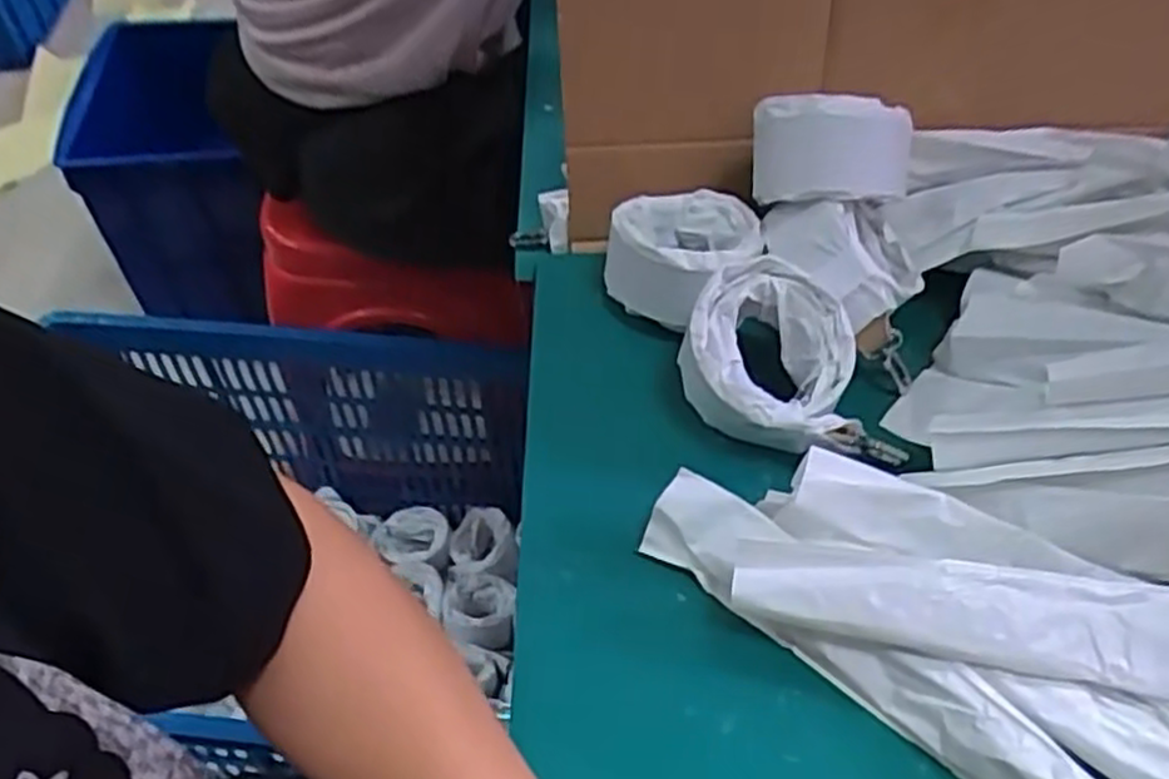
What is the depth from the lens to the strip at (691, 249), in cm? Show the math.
Edges: (606, 250), (762, 250)
Real size across the line of sight: about 9.5 cm
Apparent size = 762 - 606 = 156 px
Focal length: about 890 px
Depth = focal length * real size / apparent size = 890 * 9.5 / 156 = 54.2 cm
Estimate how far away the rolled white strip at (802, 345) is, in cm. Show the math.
Edges: (767, 254), (767, 447)
Real size across the line of sight: about 10.7 cm
Apparent size = 447 - 254 = 193 px
Depth = focal length * real size / apparent size = 890 * 10.7 / 193 = 49.3 cm
